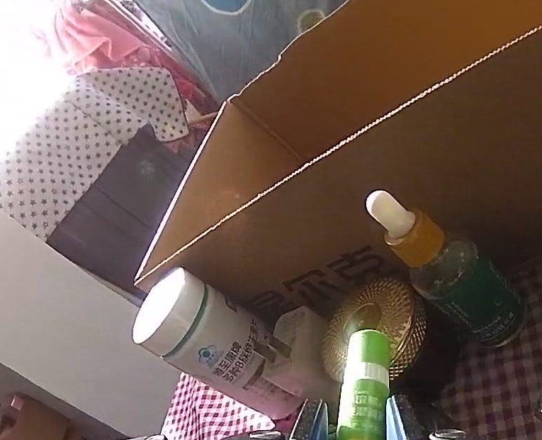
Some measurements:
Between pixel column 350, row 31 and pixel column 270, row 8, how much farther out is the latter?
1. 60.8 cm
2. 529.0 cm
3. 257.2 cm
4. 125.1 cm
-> 4.
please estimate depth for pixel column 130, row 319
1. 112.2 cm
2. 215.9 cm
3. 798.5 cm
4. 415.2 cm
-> 1.
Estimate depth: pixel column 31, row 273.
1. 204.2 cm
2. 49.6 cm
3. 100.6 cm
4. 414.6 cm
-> 3.
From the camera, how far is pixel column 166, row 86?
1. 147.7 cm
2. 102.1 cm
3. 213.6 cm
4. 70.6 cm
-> 1.
